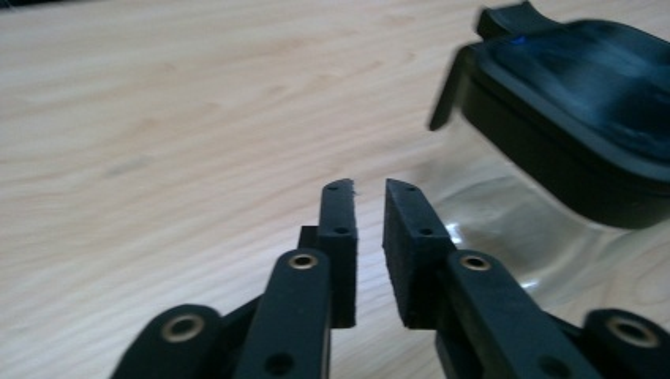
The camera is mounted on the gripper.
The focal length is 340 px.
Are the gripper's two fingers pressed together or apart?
Slightly apart
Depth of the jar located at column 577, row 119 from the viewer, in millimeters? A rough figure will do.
93 millimetres
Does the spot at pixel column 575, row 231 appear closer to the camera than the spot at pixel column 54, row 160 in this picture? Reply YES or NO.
YES
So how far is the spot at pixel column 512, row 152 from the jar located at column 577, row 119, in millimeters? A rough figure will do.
19 millimetres
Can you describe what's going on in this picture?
A dark two-fingered gripper reaches in from the bottom of the view over a pale surface with a wood grain. To the right is a clear container with a dark lid, partly cut off by the edge of the photo. The rest of the surface is mostly empty, and the image is a bit blurry.
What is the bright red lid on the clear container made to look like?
The lid on the clear container is black, not red.
